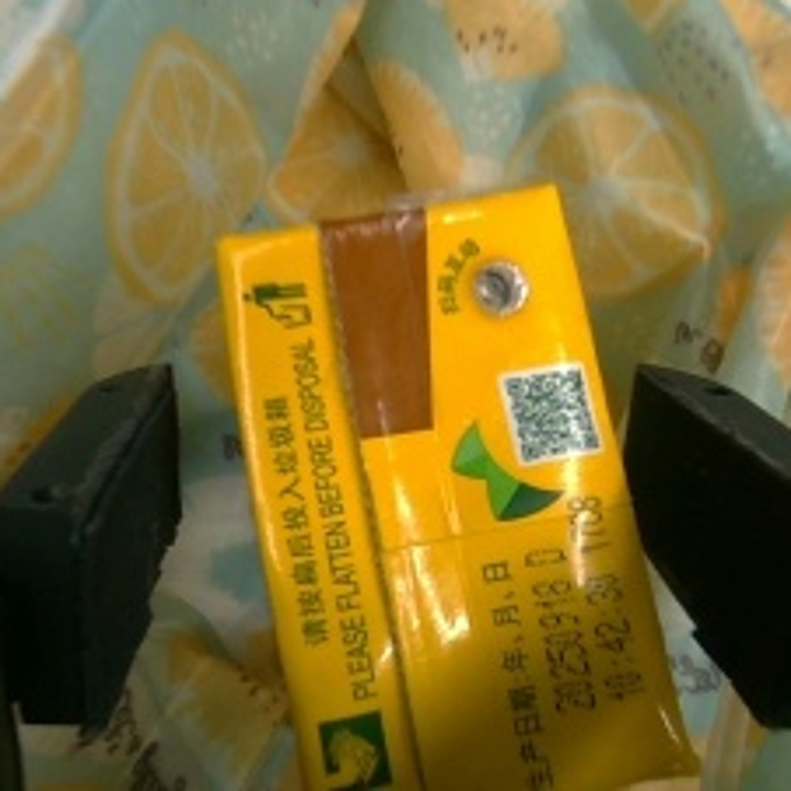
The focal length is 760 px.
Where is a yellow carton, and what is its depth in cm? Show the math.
Position in the image: (474, 656)
Edge pixels: (263, 541), (621, 474)
Size in the image = √((621 − 263)² + (541 − 474)²) = 364 px
Real size ≈ 3.9 cm
Distance from the camera = focal length × real size ÷ size in the image = 760 × 3.9 ÷ 364 = 8.1 cm
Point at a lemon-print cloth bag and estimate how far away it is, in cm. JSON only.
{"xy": [75, 110], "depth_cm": 10.8}
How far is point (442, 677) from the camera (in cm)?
8.1
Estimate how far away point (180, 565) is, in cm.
17.8
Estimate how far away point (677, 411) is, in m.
0.087
